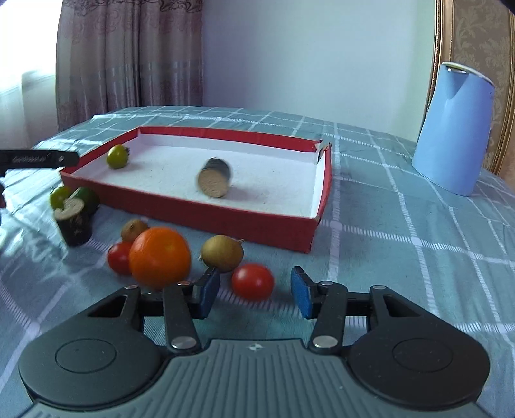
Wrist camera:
From the camera's viewpoint, the farther of the blue kettle and the red cherry tomato at (253,280) is the blue kettle.
The width across the dark cut cylinder at (213,180) works out to 34mm.
The real width of the red cherry tomato at (253,280) is roughly 27mm.
Comparing how far the green round fruit at (118,154) and the dark cut cylinder at (213,180) are from the camera, the farther is the green round fruit.
